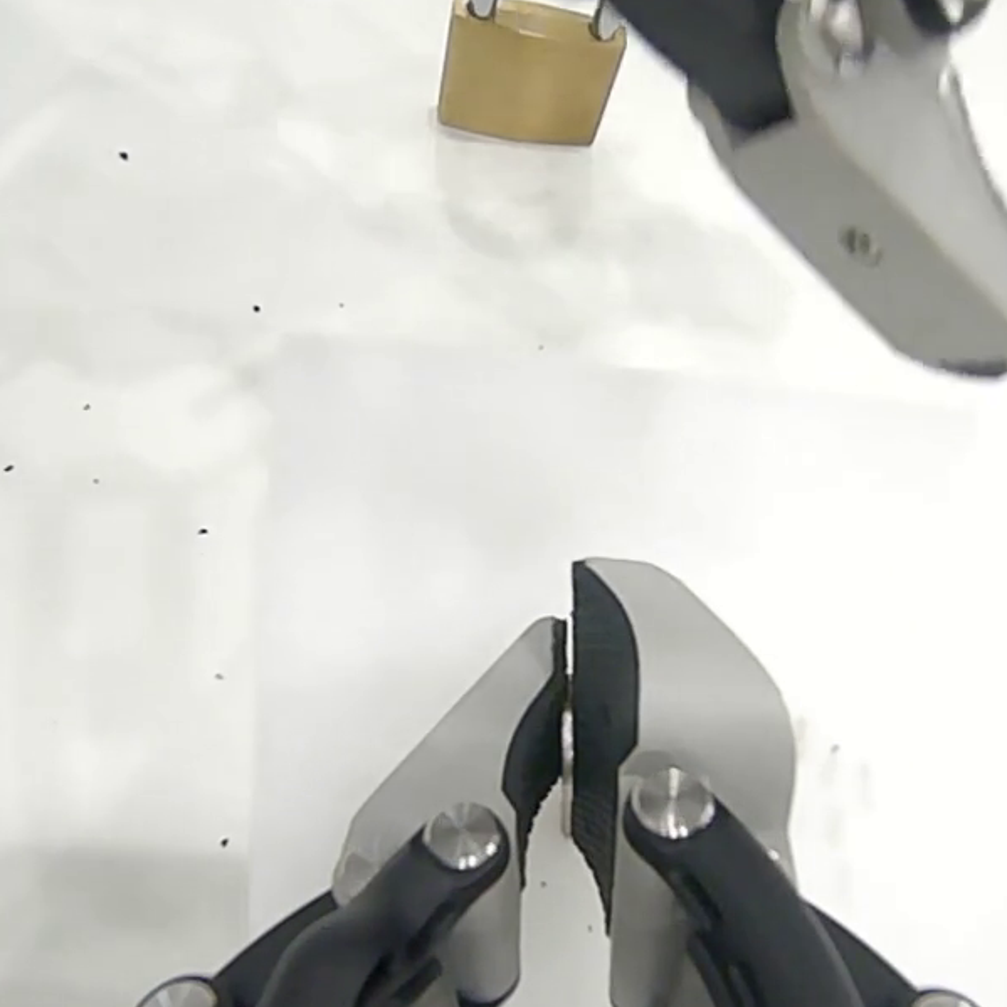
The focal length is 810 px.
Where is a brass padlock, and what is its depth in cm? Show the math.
Pixel: (527, 76)
Endpoints: (453, 9), (623, 51)
Apparent size = sqrt((623 - 453)**2 + (51 - 9)**2) = 175 px
Real size ~ 4.4 cm
Depth = focal length * real size / apparent size = 810 * 4.4 / 175 = 20.4 cm
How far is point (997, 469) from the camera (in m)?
0.230
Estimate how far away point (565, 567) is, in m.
0.185
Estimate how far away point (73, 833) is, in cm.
14.5
